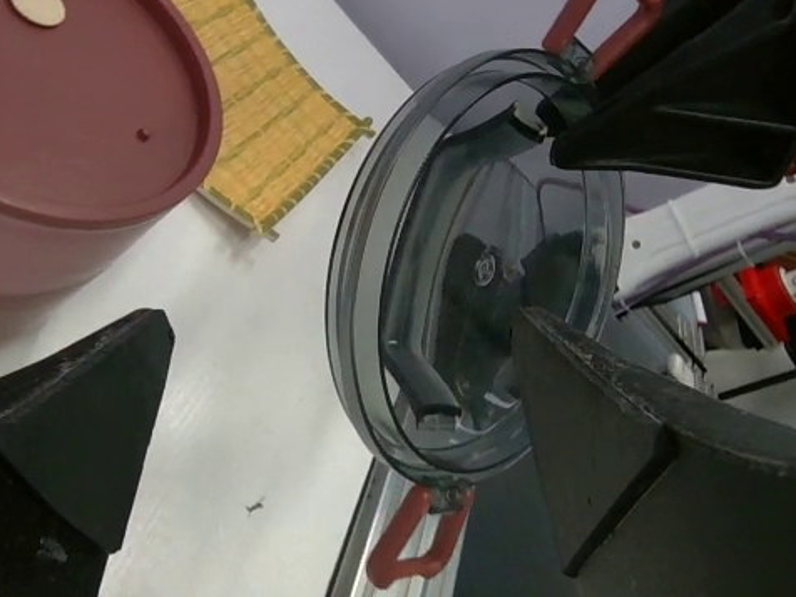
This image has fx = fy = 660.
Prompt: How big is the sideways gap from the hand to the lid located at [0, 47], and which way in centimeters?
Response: left: 12.5

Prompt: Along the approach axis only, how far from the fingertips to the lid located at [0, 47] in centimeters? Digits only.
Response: 12.1

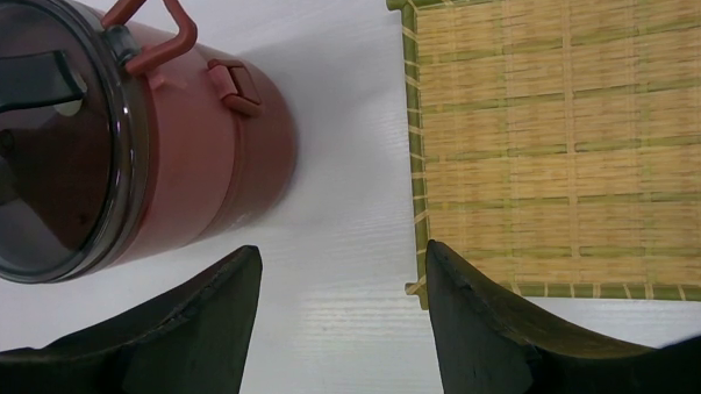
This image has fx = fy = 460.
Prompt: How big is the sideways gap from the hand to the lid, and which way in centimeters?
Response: left: 13.9

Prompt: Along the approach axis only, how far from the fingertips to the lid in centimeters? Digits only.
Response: 8.4

